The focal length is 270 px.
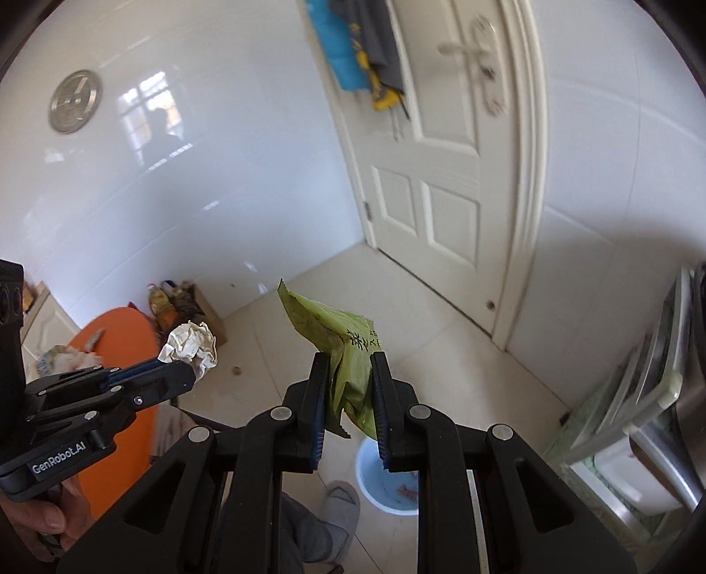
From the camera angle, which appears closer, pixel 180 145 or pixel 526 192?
pixel 526 192

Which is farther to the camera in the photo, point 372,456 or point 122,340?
point 372,456

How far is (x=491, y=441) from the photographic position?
0.06 m

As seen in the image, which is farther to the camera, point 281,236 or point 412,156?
point 281,236

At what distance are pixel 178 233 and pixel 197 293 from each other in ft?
1.03

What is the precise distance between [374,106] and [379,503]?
3.336 ft

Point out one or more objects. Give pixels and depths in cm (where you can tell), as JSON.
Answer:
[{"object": "orange tabletop", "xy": [115, 335], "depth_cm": 35.8}, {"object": "grey slipper", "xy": [340, 504], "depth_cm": 60.7}, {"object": "cardboard box", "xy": [208, 318]}, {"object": "green wrapper", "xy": [336, 335], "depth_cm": 10.9}, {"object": "pale tiled floor", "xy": [257, 335], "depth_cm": 127.6}, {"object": "small scrap", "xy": [237, 371], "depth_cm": 113.2}]

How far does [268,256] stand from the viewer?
1384 mm

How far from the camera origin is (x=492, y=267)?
2.571 feet

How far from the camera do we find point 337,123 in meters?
1.13

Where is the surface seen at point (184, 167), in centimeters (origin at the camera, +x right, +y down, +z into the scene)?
(-70.3, -53.4, 94.0)

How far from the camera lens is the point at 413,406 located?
76 mm

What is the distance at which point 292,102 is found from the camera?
39.70 inches

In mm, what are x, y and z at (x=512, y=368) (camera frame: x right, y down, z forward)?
(620, 292, 842)

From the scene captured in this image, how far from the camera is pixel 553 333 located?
0.63 meters

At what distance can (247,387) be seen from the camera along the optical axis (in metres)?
1.06

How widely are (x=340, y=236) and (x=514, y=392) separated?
3.937ft

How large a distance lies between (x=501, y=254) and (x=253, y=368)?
107.1cm
